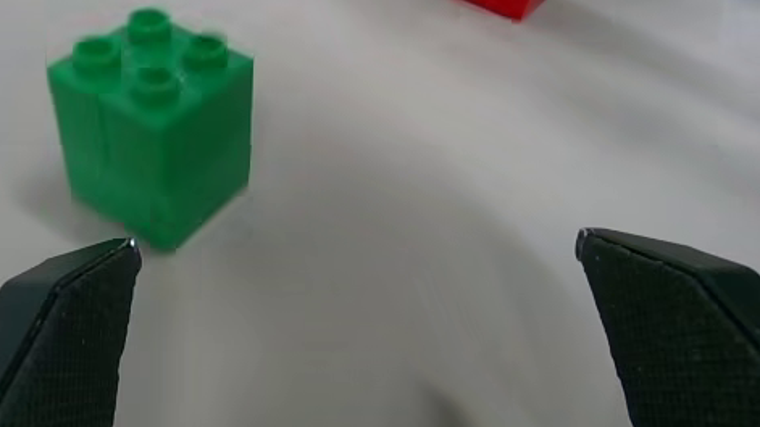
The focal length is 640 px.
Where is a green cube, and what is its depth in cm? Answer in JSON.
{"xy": [149, 126], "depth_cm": 12.1}
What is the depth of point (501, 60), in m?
0.220
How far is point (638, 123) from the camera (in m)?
0.203
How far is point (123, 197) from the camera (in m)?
0.138
